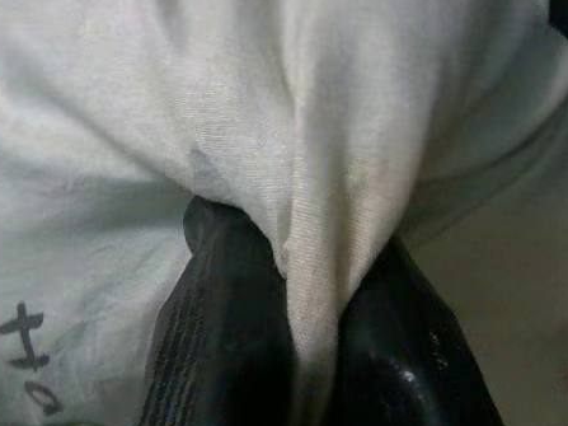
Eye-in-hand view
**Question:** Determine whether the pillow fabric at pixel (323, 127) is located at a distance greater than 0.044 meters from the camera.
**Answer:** Yes

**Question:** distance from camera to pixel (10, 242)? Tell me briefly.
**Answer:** Pixel (10, 242) is at a depth of 11.8 centimeters.

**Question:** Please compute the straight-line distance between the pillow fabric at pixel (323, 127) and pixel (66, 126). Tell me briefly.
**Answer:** The distance separating the pillow fabric at pixel (323, 127) and pixel (66, 126) is roughly 6.1 centimeters.

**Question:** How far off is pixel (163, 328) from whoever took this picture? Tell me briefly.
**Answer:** The camera is separated from pixel (163, 328) by 6.7 centimeters.

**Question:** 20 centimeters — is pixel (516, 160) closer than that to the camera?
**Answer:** Yes

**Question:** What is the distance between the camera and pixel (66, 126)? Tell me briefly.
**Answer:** Measured from the camera, pixel (66, 126) is 10.2 centimeters away.

